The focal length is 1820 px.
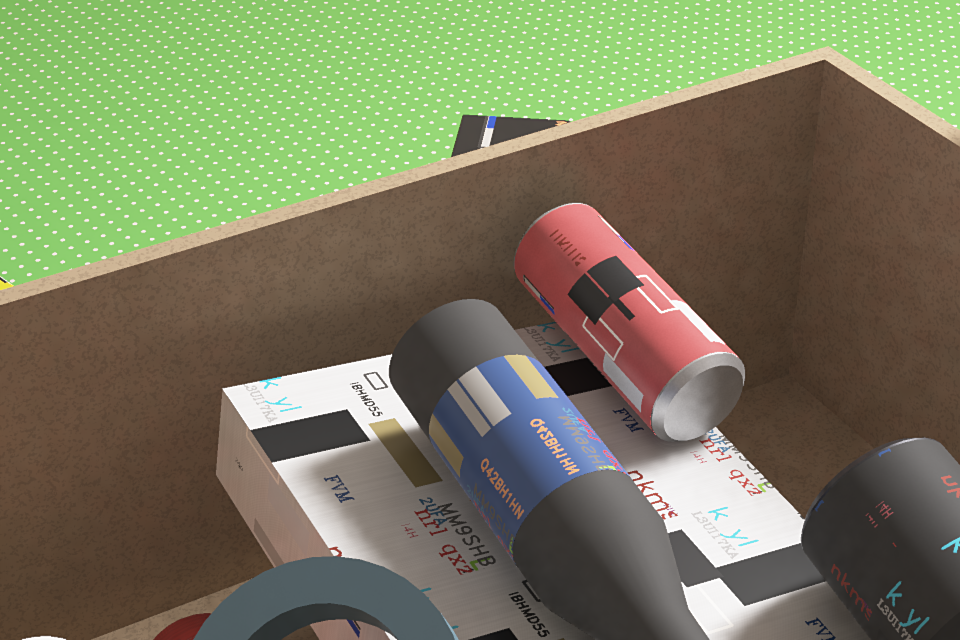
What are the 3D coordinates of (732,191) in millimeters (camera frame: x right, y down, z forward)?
(140, -71, 1008)

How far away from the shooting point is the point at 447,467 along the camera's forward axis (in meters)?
0.825

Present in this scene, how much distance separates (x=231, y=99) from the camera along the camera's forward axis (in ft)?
10.970

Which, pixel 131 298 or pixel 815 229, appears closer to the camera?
pixel 131 298

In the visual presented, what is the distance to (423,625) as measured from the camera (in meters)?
0.685

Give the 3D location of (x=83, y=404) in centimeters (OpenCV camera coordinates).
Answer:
(-18.8, 4.0, 86.0)

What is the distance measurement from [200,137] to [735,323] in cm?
228.3

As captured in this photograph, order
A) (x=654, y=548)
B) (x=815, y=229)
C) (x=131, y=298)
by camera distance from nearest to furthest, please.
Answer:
(x=654, y=548)
(x=131, y=298)
(x=815, y=229)

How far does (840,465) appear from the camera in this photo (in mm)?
1048

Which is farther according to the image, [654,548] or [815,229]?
[815,229]

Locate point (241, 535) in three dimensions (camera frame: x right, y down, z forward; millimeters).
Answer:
(-126, 114, 956)

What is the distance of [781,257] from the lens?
105.8cm

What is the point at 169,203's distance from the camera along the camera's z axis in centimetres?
305.4

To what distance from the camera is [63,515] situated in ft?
2.917

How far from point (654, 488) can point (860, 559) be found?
0.128m

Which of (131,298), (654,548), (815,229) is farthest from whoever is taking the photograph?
(815,229)

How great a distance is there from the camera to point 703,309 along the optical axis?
1047mm

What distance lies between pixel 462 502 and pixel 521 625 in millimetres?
78

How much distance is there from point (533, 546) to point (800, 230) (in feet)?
1.282

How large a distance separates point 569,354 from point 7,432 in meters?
0.276

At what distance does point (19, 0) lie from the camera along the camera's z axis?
12.095 feet

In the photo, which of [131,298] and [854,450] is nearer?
[131,298]

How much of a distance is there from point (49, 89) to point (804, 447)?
2.572 m
